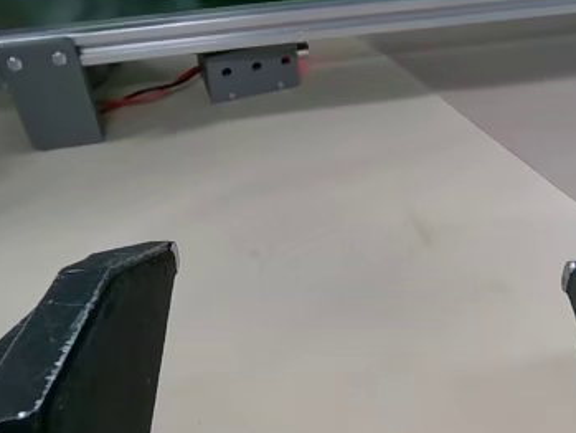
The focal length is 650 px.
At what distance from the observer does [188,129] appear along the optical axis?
0.388m

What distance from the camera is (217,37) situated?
36.2cm

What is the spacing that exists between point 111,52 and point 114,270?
298 mm

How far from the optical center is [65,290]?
0.076 m

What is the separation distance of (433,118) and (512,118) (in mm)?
48

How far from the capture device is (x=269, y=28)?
36.5 cm

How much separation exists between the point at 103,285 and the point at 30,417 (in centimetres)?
2.0

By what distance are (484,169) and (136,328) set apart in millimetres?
293

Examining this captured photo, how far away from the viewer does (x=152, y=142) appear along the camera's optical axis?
379 mm

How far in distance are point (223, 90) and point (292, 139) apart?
60 mm

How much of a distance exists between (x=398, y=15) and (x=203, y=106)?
128 millimetres

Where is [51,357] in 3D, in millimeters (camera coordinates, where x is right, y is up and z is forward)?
(-23, -14, 65)

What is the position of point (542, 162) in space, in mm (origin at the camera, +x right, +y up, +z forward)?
(140, 30, 351)

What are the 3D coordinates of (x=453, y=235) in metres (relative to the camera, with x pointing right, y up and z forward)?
(0.079, -0.009, 0.305)

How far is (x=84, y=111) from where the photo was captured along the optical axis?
36.6 cm

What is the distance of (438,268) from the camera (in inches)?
11.38

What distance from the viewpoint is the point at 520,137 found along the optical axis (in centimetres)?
36.8

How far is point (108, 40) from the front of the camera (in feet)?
1.146
